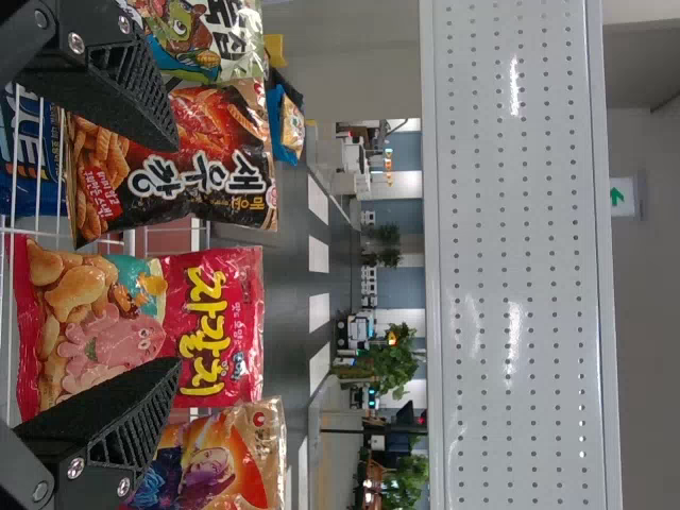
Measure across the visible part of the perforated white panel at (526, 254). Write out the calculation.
True size ~ 19.4 cm
Edges: (425, 257), (611, 252)
Apparent size = sqrt((611 - 425)**2 + (257 - 252)**2) = 186 px
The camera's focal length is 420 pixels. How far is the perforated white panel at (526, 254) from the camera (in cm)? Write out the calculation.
Distance = focal length * true size / apparent size = 420 * 19.4 / 186 = 43.8 cm
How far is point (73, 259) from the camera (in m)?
0.357
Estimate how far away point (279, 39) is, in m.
1.699
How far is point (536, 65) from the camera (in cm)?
44.8
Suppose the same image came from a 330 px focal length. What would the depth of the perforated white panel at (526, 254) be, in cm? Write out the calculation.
Distance = focal length * true size / apparent size = 330 * 19.4 / 186 = 34.4 cm
